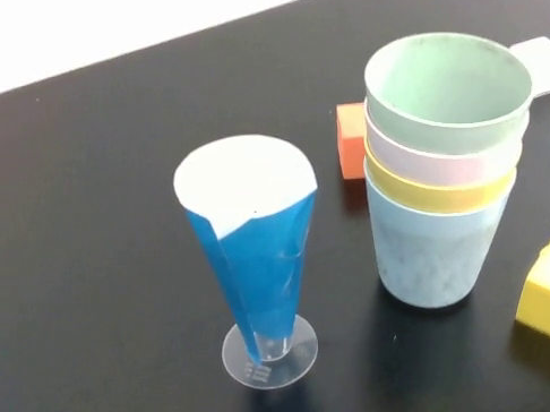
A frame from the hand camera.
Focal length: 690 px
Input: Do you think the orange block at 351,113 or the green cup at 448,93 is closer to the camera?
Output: the green cup
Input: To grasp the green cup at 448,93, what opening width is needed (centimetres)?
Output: roughly 7.2 cm
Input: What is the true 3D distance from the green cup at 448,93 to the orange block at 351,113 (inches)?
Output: roughly 5.1 in
